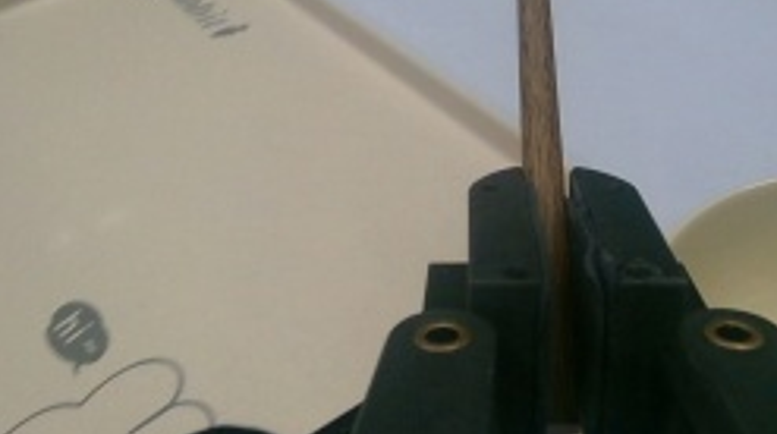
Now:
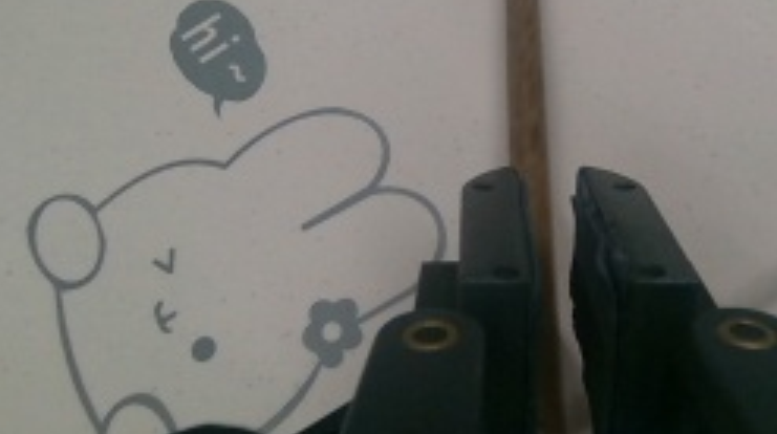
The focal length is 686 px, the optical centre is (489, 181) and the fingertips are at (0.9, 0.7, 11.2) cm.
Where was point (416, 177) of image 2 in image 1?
[199, 392]
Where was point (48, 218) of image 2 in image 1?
out of view
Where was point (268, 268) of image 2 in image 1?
out of view
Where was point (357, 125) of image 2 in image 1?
[166, 368]
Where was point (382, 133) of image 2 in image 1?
[180, 370]
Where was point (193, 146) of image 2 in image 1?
[59, 396]
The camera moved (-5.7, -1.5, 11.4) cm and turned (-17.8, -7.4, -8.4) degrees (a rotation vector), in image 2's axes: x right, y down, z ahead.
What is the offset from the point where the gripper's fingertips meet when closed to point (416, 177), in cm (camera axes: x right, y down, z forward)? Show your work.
Match in image 1: (199, 392)
Lens distortion: small
Without the rotation = (199, 392) rotated by (17.8, 7.4, 8.4) degrees = (297, 134)
Shift in x = 297 - 416 = -119 px
Pixels from centre = 297 - 489 = -192 px
Depth = (focal length * move right - pixels from centre * move ahead) / shift = (686 * (-5.7) - (-192) * 11.4) / (-119) = (-3910.2 - (-2188.8)) / (-119) = -1721.4 / (-119) = 14.5 cm
Right of the camera = (x - centre x) * depth / focal length = (416 - 489) * 14.5 / 686 = -1.5 cm
Down from the camera = (y - centre y) * depth / focal length = (177 - 181) * 14.5 / 686 = -0.1 cm
From the fingertips = (right, down, depth) - fingertips = (-1.5, -0.1, 14.5) - (0.9, 0.7, 11.2) = (-2.4, -0.8, 3.3) cm
Between the fingers? no
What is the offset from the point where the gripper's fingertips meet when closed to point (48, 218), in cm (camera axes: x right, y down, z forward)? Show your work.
Match in image 1: out of view, so can't triangulate
Depth by eye: about 13.8 cm
Right of the camera = (x - centre x) * depth / focal length = (48 - 489) * 13.8 / 686 = -8.9 cm
Down from the camera = (y - centre y) * depth / focal length = (218 - 181) * 13.8 / 686 = 0.7 cm
From the fingertips = (right, down, depth) - fingertips = (-8.9, 0.7, 13.8) - (0.9, 0.7, 11.2) = (-9.8, 0.0, 2.6) cm
Between the fingers? no
